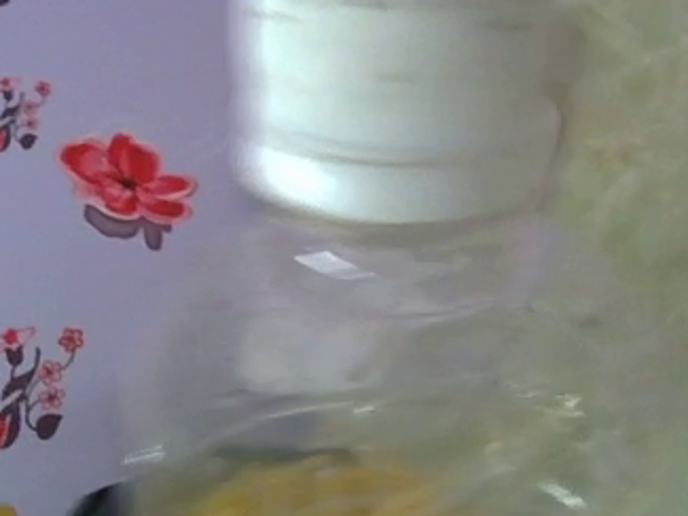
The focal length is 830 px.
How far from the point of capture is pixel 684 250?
426mm

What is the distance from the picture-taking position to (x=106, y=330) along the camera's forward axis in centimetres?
72.8

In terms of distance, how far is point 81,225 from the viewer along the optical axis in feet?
2.342

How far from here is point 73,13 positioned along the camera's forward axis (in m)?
0.695

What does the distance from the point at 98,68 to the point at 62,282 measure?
0.599ft

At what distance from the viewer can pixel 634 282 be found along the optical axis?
0.451 m

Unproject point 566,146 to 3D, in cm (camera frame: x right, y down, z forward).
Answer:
(15.4, -7.7, 55.8)

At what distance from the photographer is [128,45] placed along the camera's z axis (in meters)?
0.714

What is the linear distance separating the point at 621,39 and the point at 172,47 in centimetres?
38.5

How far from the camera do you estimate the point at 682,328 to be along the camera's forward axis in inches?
16.01

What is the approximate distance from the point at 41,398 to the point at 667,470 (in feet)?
1.716

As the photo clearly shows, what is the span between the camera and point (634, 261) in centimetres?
45.8

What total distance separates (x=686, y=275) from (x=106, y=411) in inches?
20.09

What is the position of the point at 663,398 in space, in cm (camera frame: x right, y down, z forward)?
(15.9, 7.0, 40.1)

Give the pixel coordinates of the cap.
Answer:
(394, 72)
